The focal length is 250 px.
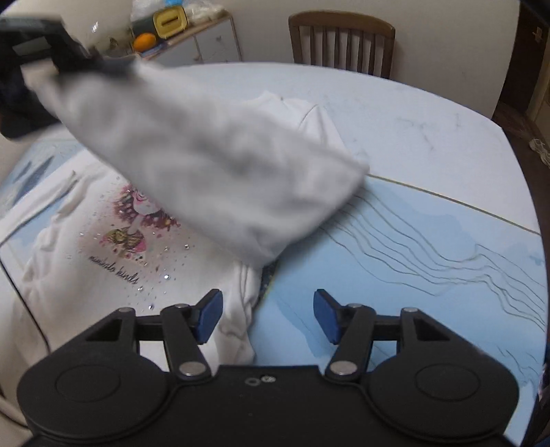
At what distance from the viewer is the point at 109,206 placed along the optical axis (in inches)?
12.09

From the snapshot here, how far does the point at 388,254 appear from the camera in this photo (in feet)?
0.74

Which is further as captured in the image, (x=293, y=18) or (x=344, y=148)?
(x=293, y=18)

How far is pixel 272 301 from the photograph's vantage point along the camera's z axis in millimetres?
218

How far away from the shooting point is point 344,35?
799mm

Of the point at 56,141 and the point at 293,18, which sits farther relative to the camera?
the point at 293,18

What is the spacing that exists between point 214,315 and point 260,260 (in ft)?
0.32

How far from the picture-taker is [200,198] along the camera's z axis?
0.18m

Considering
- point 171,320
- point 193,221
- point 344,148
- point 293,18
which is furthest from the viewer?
point 293,18

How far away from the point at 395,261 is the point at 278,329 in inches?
4.91

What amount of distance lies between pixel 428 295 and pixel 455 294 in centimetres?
3.2

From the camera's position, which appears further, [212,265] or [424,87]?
[424,87]

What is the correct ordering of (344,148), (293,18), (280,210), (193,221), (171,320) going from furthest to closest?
(293,18)
(344,148)
(280,210)
(193,221)
(171,320)

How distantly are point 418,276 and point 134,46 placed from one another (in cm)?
105.9

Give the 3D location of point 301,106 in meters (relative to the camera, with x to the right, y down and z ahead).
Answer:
(0.054, -0.201, 0.363)

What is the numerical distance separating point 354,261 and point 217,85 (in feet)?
1.42

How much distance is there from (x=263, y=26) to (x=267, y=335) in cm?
124.8

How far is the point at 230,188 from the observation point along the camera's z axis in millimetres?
193

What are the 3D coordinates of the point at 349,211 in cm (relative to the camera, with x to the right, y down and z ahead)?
(8.5, -2.5, 25.6)

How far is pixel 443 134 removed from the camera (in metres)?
0.30

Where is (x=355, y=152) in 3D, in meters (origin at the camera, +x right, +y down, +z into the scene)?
(0.110, -0.105, 0.298)

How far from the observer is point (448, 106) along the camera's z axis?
33.9cm

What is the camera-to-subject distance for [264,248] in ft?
0.68
